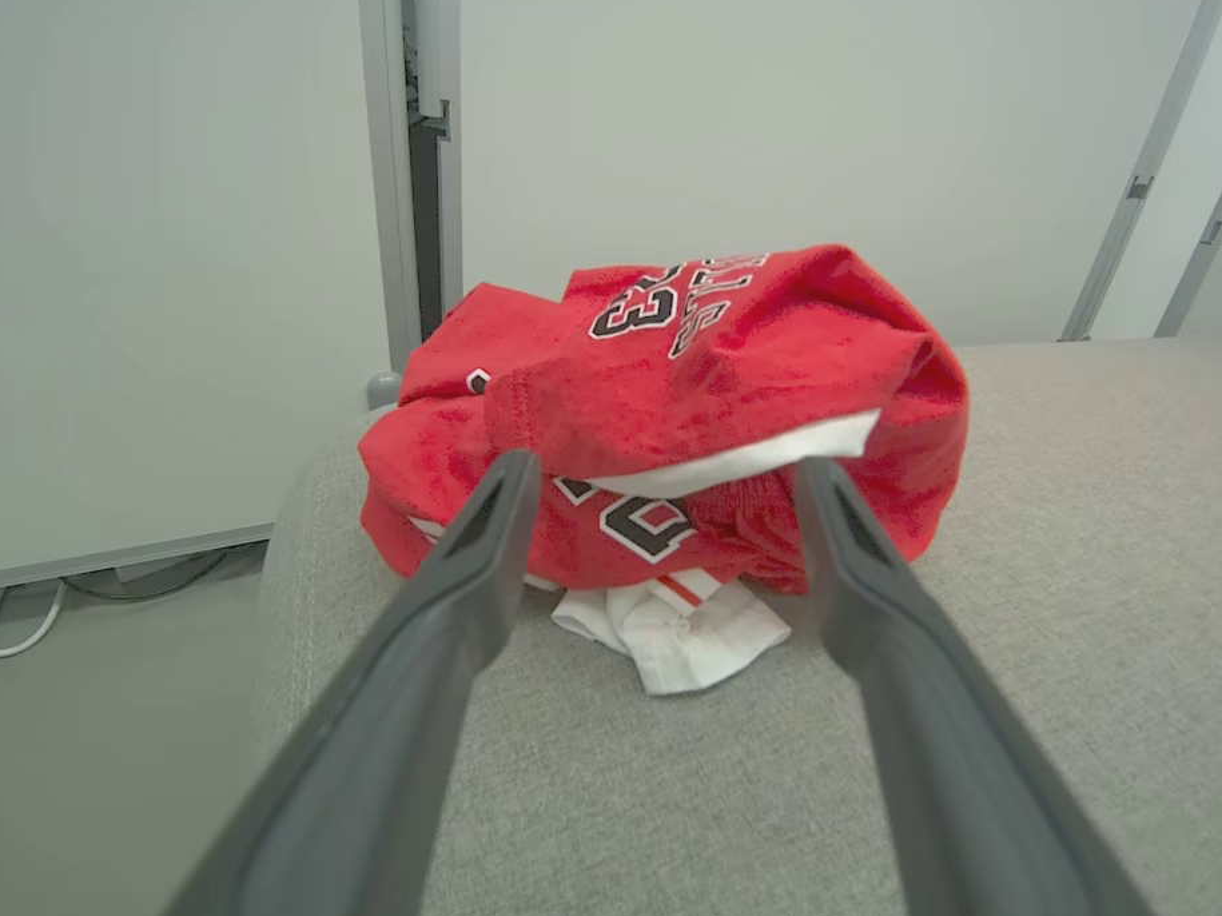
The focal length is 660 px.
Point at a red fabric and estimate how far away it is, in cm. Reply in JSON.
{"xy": [692, 358], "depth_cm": 17.8}
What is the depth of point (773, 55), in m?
0.660
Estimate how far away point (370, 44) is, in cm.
52.4
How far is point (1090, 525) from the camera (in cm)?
33.6
